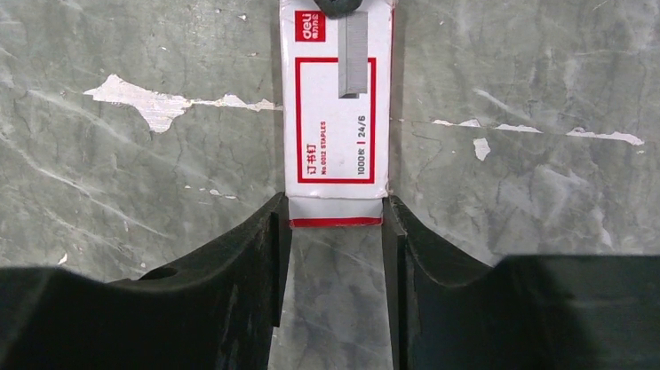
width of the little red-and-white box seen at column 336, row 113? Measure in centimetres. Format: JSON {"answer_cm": 4}
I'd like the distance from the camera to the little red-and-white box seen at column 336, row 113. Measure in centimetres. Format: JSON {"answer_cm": 13}
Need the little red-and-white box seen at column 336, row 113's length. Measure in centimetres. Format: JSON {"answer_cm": 7}
